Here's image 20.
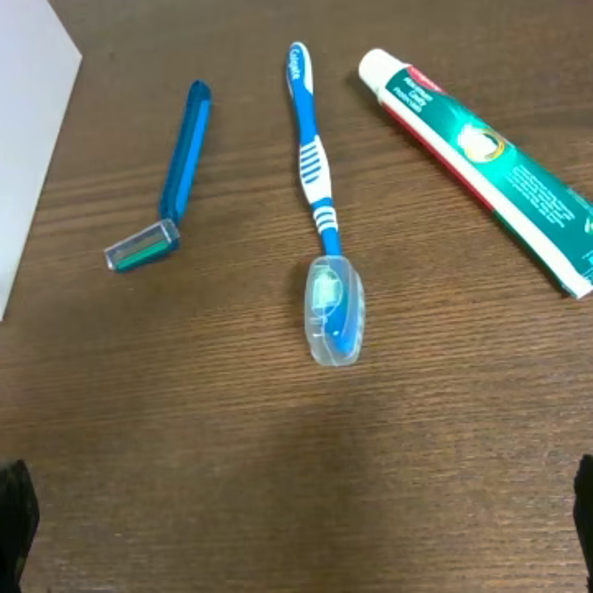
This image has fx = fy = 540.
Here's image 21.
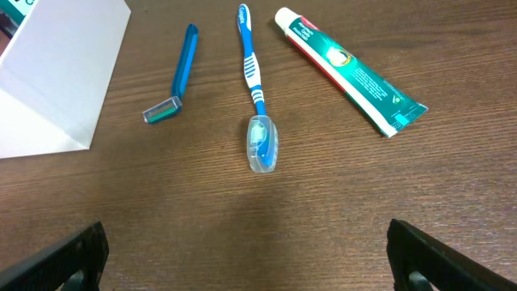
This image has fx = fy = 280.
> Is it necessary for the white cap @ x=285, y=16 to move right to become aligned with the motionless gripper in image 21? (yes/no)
No.
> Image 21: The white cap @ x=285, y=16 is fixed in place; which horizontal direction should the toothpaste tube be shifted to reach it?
Left.
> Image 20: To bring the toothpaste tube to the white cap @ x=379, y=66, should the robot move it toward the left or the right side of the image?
Left.
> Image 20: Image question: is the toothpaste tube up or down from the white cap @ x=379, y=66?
Down.
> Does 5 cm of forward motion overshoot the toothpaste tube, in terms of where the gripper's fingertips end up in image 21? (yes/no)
No.
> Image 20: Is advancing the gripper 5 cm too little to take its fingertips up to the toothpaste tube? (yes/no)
Yes.
